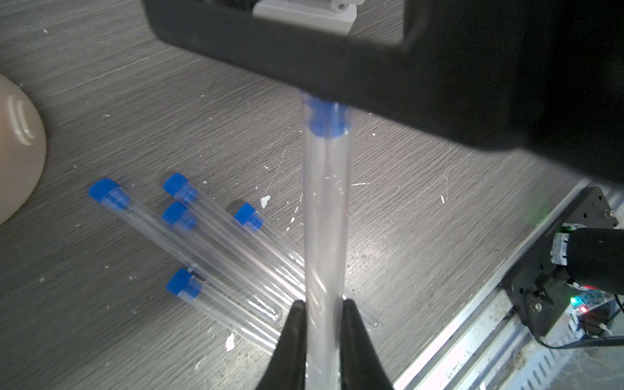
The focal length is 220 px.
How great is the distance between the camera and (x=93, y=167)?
0.165 metres

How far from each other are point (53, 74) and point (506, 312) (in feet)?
1.491

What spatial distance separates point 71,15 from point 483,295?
0.436 m

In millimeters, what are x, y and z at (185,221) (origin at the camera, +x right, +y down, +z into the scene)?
(-97, 19, 174)

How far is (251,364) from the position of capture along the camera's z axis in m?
0.180

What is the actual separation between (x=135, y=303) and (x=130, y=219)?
0.186ft

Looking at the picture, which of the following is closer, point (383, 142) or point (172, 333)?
point (172, 333)

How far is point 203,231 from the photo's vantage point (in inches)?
7.01

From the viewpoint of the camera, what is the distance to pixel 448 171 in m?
0.244

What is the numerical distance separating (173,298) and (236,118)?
14.1cm

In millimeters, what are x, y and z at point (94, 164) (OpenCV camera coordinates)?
(-158, -21, 165)

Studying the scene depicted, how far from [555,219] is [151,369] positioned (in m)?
0.445

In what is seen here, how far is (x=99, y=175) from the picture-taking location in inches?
6.52

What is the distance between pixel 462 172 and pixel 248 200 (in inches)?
9.15

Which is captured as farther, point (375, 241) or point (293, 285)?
point (375, 241)

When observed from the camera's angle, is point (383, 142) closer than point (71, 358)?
No

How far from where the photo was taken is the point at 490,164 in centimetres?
26.0

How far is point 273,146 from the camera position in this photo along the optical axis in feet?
0.653

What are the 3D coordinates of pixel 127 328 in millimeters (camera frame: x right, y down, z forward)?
(-130, 88, 162)

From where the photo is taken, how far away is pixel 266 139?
19.8cm

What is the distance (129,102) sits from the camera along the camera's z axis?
17.4 centimetres
